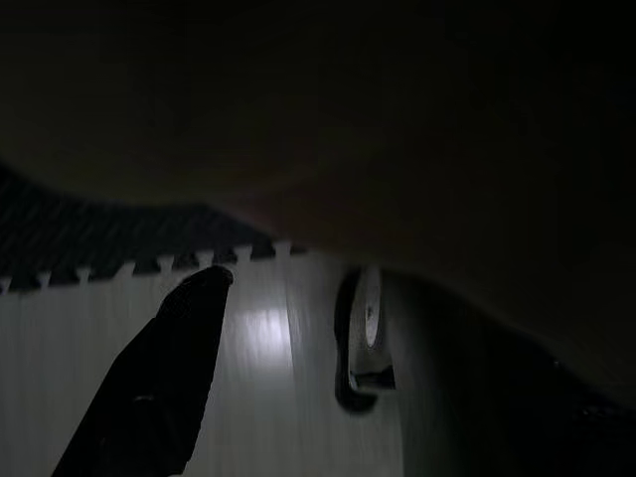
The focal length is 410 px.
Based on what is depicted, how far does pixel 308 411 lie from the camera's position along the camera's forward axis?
0.639 meters

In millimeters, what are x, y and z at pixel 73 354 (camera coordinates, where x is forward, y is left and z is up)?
(645, 400, -187)

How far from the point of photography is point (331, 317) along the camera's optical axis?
0.614m

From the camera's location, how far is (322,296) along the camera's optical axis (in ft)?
2.001

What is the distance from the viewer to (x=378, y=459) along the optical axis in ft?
2.100

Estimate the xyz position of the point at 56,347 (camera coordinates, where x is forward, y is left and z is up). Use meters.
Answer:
(0.643, 0.426, -0.176)

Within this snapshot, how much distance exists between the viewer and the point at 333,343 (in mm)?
629

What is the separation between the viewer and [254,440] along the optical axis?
2.106 feet

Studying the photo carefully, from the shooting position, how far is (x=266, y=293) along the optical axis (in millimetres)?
628

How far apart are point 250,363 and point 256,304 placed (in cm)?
9.5

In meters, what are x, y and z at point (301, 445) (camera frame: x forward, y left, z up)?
(0.641, 0.033, -0.331)

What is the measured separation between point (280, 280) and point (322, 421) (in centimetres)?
23.4

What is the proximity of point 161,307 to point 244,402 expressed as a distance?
0.608 meters

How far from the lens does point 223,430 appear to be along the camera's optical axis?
2.111ft

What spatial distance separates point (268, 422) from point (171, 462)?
0.623 m

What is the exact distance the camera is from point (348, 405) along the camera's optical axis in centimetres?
63.2
